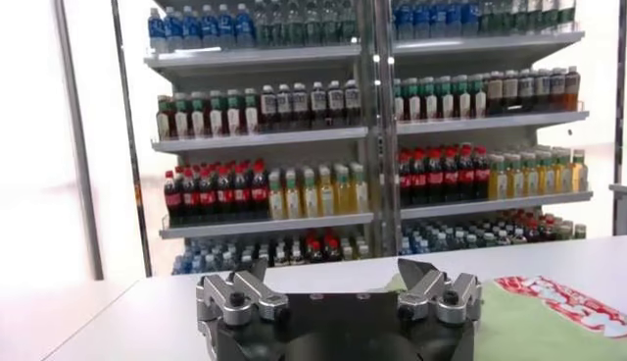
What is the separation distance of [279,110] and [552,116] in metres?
1.160

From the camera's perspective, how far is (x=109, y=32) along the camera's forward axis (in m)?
1.786

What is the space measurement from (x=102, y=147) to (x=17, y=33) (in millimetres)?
722

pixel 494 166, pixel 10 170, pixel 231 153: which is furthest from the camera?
pixel 10 170

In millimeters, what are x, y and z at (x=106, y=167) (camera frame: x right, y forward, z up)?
(-1205, 1865, 108)

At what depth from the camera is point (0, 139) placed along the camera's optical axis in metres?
1.819

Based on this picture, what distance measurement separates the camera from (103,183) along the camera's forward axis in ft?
6.149

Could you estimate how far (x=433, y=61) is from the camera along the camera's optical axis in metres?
1.540

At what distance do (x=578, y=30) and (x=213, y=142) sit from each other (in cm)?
162.8

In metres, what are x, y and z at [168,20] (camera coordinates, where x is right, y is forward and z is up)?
(-0.584, 1.286, 0.663)

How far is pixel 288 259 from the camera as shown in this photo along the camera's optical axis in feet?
4.483

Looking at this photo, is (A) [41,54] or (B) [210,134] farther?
(A) [41,54]

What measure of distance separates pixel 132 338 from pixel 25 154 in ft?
6.639

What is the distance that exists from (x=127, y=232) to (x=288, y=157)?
110.0 cm

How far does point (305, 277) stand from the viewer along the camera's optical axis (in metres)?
0.585

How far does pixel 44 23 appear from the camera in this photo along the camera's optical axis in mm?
1738

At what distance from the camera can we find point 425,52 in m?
1.380

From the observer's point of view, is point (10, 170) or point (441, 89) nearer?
point (441, 89)

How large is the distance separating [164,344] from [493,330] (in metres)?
0.408

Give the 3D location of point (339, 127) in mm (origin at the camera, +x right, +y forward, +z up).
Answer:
(109, 1371, 248)

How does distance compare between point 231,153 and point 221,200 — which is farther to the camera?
point 231,153

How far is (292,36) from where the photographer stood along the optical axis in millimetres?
1338

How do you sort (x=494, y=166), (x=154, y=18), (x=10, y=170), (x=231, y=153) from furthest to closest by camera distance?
(x=10, y=170)
(x=231, y=153)
(x=494, y=166)
(x=154, y=18)
